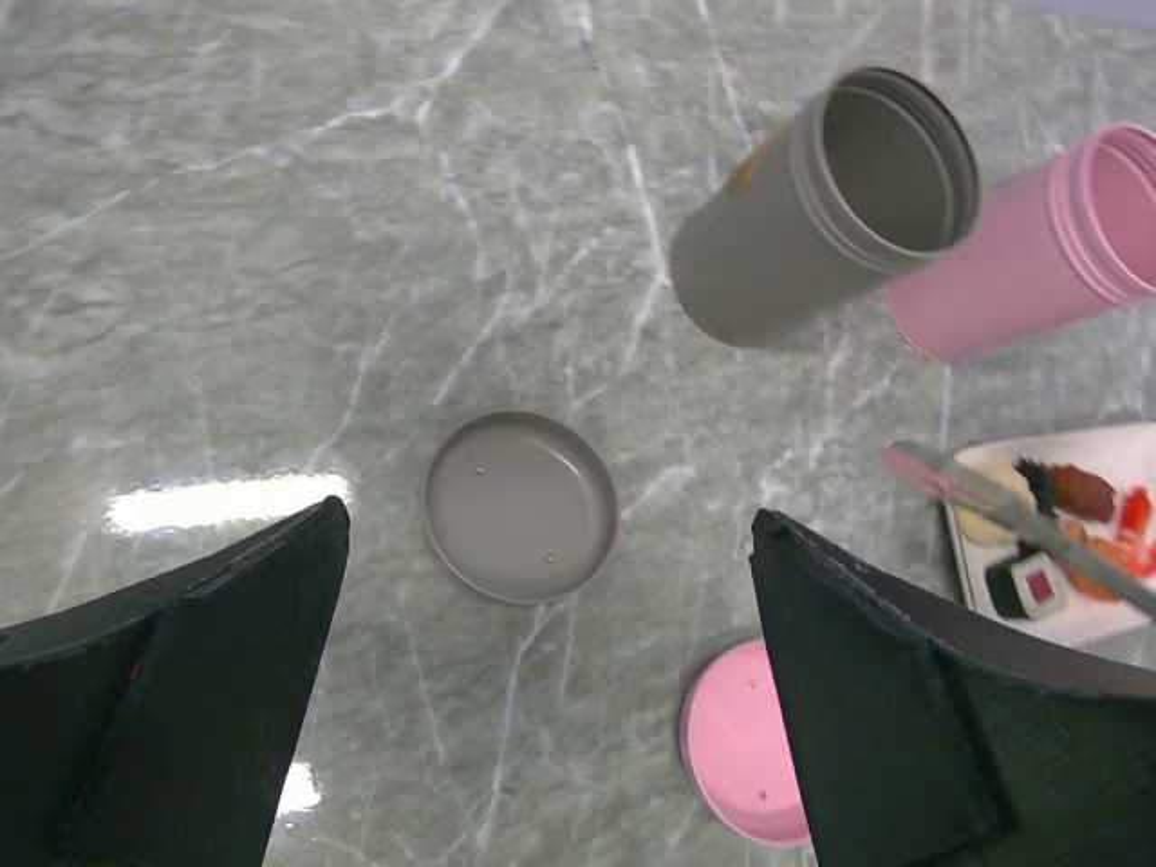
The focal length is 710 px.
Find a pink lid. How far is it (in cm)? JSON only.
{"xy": [736, 750], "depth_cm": 42.5}
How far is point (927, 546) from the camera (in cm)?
51.2
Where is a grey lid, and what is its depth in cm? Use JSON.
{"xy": [519, 492], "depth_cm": 41.2}
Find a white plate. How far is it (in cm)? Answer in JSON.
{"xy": [1117, 452], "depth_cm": 56.7}
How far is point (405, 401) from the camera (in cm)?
40.6
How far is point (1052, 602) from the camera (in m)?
0.49
